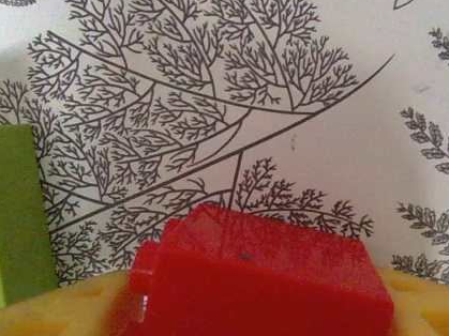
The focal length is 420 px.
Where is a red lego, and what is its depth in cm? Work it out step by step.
Location: (260, 302)
Edge pixels: (148, 296), (389, 296)
Size in the image = 389 - 148 = 241 px
Real size ~ 3.9 cm
Depth = focal length * real size / size in the image = 420 * 3.9 / 241 = 6.8 cm
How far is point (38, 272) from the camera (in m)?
0.097
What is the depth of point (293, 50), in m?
0.094
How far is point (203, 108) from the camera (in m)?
0.097
